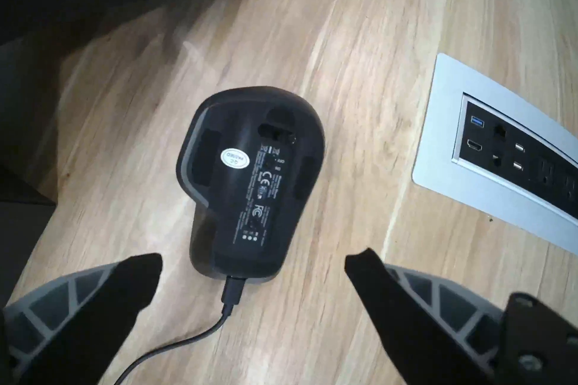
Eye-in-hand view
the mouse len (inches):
4.5
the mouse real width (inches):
3.0
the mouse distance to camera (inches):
6.2
